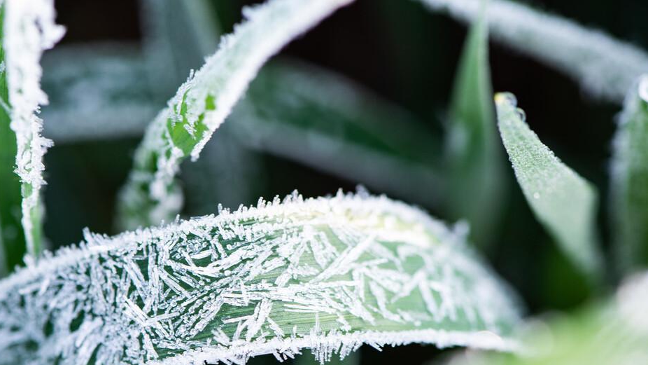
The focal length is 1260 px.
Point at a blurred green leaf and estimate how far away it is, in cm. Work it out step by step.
Location: (551, 189)
Edge pixels: (496, 95), (602, 274)
Size in pixels = √((602 - 496)² + (274 - 95)²) = 208 px
Physical size ≈ 2.0 cm
Distance = focal length · physical size / size in pixels = 1260 · 2.0 / 208 = 12.1 cm
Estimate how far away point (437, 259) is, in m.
0.120
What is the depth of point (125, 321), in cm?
11.0
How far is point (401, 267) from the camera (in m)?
0.115
